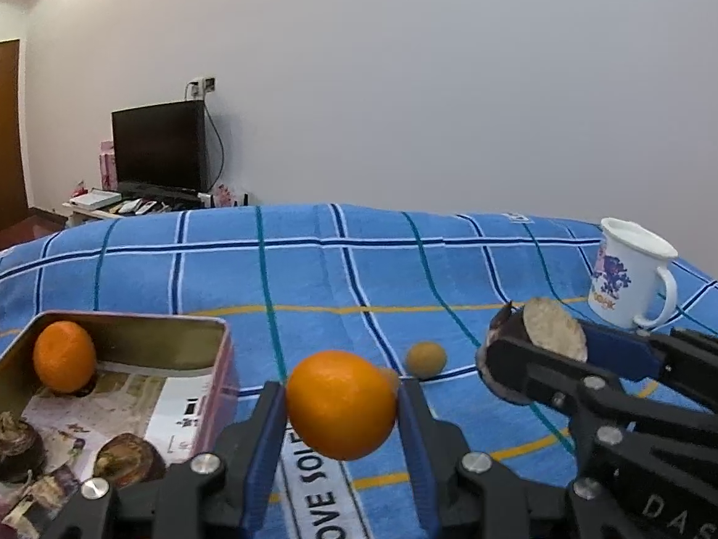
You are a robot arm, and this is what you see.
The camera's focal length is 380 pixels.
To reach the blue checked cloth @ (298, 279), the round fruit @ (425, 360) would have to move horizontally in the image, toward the left.
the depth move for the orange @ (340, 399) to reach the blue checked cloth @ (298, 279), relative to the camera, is farther
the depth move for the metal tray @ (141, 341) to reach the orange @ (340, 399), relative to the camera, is closer
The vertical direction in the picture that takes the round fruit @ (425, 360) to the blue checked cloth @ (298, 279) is up.
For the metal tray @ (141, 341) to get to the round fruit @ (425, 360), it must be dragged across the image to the right.
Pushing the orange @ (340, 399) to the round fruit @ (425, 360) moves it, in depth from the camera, farther
